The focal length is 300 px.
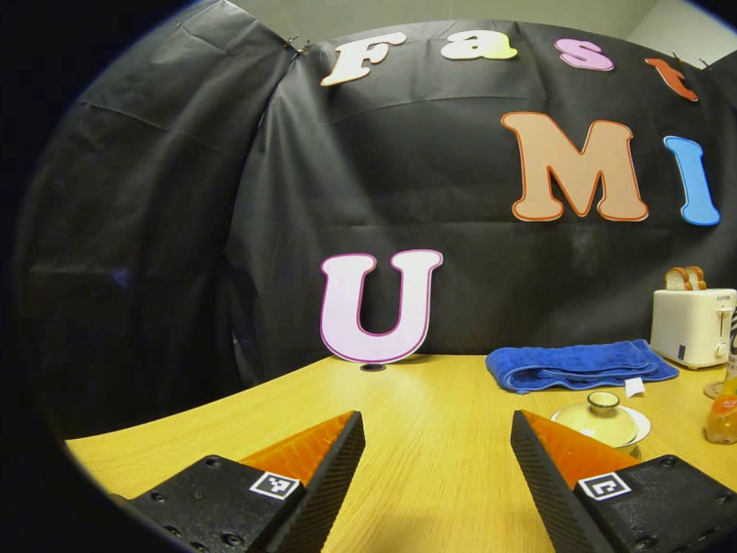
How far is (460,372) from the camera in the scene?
55.4cm

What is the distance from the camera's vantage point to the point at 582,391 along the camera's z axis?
0.343m

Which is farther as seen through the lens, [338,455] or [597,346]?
[597,346]

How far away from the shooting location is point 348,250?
83.3 cm

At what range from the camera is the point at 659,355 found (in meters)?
0.398

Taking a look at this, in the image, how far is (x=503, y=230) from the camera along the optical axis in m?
0.645

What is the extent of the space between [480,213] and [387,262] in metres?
0.287

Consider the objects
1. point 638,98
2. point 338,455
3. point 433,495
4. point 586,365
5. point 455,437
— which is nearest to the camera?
point 338,455

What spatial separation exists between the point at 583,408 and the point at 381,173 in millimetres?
786

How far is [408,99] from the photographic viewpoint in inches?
29.02

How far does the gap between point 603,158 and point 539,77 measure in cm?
36.7

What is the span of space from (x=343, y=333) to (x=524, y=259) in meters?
0.496

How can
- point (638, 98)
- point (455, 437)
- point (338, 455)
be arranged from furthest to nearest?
1. point (638, 98)
2. point (455, 437)
3. point (338, 455)

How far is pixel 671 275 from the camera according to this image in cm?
40.2

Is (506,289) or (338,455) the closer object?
(338,455)

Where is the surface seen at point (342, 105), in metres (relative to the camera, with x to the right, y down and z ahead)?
(-0.131, -0.662, 0.852)

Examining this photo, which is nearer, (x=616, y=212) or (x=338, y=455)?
(x=338, y=455)

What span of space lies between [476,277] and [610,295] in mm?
364

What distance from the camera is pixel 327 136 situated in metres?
0.876

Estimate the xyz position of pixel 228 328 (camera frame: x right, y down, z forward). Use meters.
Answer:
(-0.450, 0.172, 0.835)

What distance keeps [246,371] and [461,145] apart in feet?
3.162

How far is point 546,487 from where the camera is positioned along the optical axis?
62 millimetres

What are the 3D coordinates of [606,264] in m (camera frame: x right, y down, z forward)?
(0.574, -0.042, 0.542)
